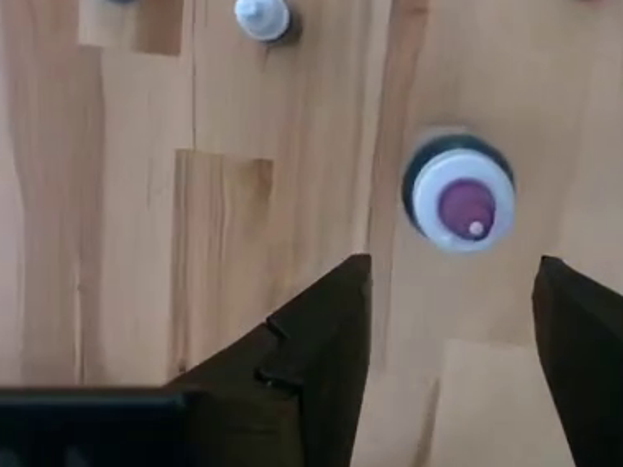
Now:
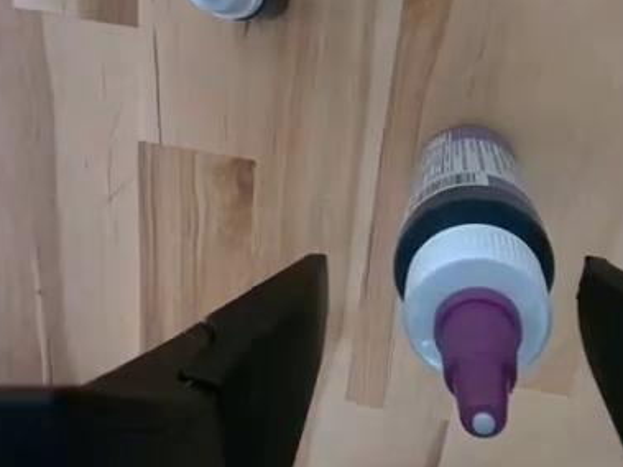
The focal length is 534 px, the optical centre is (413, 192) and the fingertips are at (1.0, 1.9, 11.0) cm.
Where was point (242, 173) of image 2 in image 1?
[262, 172]
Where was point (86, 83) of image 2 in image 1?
[134, 103]
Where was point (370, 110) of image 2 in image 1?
[366, 115]
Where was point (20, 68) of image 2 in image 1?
[79, 94]
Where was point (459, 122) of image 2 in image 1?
[437, 121]
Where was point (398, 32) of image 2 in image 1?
[386, 51]
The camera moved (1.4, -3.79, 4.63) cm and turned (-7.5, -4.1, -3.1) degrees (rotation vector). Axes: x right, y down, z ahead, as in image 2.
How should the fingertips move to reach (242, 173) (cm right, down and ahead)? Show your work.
In image 1: (262, 172)
Lens distortion: small
Without the rotation = (262, 172) rotated by (7.5, 4.1, 3.1) degrees = (304, 95)
Parallax in y = 95 - 173 = -78 px
Pixels from centre = 95 - 192 = -97 px
Depth = (focal length * move down - pixels from centre * move ahead) / parallax = (534 * (-3.79) - (-97) * 4.63) / (-78) = (-2023.86 - (-449.11)) / (-78) = -1574.75 / (-78) = 20.2 cm
Right of the camera = (x - centre x) * depth / focal length = (242 - 413) * 20.2 / 534 = -6.5 cm
Down from the camera = (y - centre y) * depth / focal length = (173 - 192) * 20.2 / 534 = -0.7 cm
Offset = (right, down, depth) - fingertips = (-6.5, -0.7, 20.2) - (1.0, 1.9, 11.0) = (-7.5, -2.6, 9.2) cm
Would the fingertips close on that exact spot? no
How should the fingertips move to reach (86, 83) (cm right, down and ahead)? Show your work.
In image 1: (134, 103)
Lens distortion: small
Without the rotation = (134, 103) rotated by (7.5, 4.1, 3.1) degrees = (180, 19)
Parallax in x = 180 - 86 = 94 px
Pixels from centre = 180 - 413 = -233 px
Depth = (focal length * move right - pixels from centre * move ahead) / parallax = (534 * 1.4 - (-233) * 4.63) / 94 = (747.6 - (-1078.79)) / 94 = 1826.39 / 94 = 19.4 cm
Right of the camera ~ -12.0 cm
Down from the camera ~ -4.1 cm
Offset = (right, down, depth) - fingertips = (-12.0, -4.1, 19.4) - (1.0, 1.9, 11.0) = (-13.0, -6.0, 8.4) cm
Would the fingertips close on that exact spot? no
